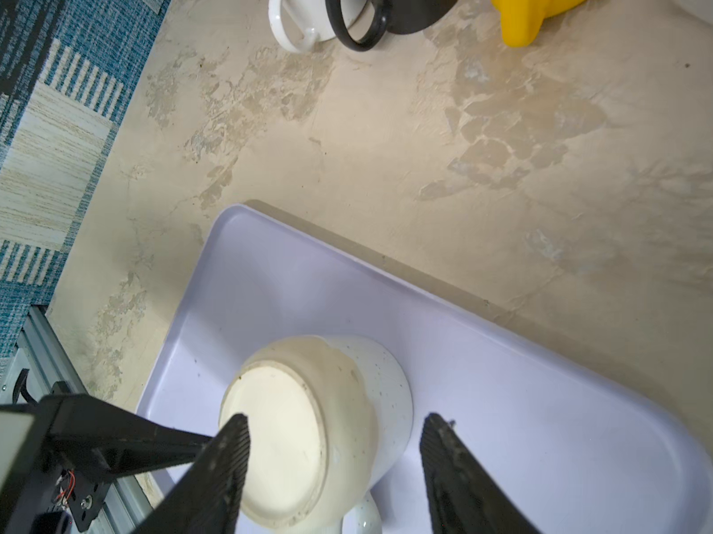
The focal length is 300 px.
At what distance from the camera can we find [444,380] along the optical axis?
0.201 meters

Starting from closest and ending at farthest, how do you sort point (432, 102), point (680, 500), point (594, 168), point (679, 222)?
1. point (680, 500)
2. point (679, 222)
3. point (594, 168)
4. point (432, 102)

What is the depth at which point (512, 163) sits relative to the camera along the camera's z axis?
209 millimetres

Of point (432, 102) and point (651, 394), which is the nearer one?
point (651, 394)

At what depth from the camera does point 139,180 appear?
0.428m

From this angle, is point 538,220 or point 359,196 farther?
point 359,196

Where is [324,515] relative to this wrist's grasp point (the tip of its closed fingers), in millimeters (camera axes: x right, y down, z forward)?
(-6, 51, 36)

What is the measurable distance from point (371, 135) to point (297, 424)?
8.60 inches

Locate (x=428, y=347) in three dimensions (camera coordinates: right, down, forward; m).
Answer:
(0.048, 0.051, 0.209)

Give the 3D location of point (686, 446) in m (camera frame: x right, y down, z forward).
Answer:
(0.149, 0.076, 0.149)

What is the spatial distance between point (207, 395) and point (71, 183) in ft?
1.696

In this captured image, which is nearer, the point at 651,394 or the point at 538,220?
the point at 651,394

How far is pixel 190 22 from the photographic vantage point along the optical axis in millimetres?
449

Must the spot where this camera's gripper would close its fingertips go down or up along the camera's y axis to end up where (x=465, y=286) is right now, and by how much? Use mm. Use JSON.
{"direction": "up", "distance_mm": 37}

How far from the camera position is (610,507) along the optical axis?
0.522ft

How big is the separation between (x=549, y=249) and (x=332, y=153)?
186mm

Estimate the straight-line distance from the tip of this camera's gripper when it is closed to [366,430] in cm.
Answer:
5.7

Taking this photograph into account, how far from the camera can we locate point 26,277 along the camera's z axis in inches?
20.03

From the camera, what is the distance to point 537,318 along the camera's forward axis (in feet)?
0.618

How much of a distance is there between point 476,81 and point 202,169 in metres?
0.312

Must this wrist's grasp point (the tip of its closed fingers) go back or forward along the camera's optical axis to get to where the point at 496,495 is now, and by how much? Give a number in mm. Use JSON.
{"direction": "back", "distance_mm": 28}

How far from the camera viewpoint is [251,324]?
280 millimetres

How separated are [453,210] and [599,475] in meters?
0.157

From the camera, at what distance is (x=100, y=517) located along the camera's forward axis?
328 millimetres

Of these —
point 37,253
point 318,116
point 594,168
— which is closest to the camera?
point 594,168

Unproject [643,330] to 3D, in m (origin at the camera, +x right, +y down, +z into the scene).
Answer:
(0.148, 0.031, 0.168)

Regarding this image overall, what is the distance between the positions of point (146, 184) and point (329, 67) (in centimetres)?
31.2
